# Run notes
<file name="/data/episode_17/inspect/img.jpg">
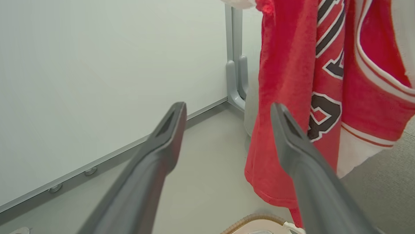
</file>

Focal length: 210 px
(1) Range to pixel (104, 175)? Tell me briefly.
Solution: Depth: 69.5 centimetres.
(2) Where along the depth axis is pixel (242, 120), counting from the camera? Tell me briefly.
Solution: Maybe 84.7 centimetres.
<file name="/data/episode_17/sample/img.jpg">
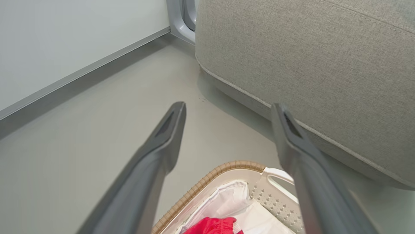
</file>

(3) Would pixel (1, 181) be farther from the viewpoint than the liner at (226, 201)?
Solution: Yes
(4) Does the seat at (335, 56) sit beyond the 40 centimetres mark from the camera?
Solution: No
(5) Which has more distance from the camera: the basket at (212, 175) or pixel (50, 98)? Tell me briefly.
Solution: Pixel (50, 98), I'd say.
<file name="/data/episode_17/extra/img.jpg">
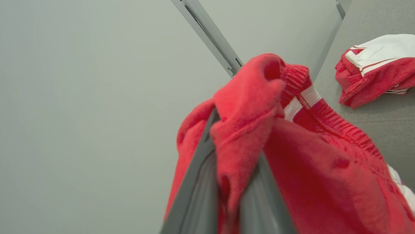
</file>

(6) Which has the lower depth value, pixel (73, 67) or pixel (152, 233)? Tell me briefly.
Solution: Pixel (73, 67) is nearer.
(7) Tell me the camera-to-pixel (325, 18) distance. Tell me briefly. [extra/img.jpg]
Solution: Approximately 105.8 centimetres.
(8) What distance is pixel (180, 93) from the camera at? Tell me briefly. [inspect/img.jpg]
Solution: Depth: 72.1 centimetres.
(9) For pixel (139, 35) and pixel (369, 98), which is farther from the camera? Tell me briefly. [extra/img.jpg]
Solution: Pixel (139, 35) is the more distant one.
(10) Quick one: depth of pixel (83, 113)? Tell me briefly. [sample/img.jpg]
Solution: About 51.6 centimetres from the camera.
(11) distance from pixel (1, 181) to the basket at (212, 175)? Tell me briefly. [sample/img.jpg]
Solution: About 40.8 centimetres.
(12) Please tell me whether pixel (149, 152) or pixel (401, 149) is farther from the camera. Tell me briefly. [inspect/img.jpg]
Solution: Pixel (401, 149) is farther.
